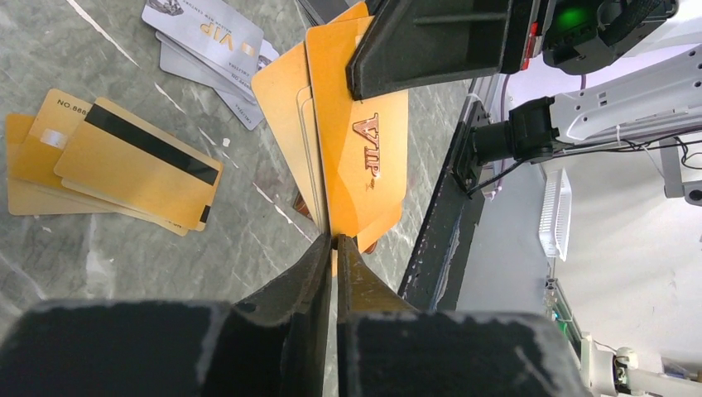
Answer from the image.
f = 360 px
Prompt: ok so the point at column 426, row 240 and the point at column 645, row 257, which one is further away from the camera in this shot
Response: the point at column 645, row 257

Prompt: For this image, determine the depth of the point at column 346, row 148. Roughly is fine. Spell it out.
Response: fourteen centimetres

Prompt: How much distance separates the camera from the point at column 422, row 35? Roughly is fine. Spell it out.
Response: fourteen centimetres

Prompt: Going by depth from the camera, is the point at column 655, row 279 the nearer one relative to the point at column 659, row 59?
Response: no

Prompt: Quick one: depth of the point at column 418, row 210? Roughly is fine. Spell it out.
Response: forty-seven centimetres

Prompt: Estimate the true distance between the point at column 418, row 210 and the point at column 659, row 59. Roughly is fine. Spell it out.
Response: thirty-two centimetres

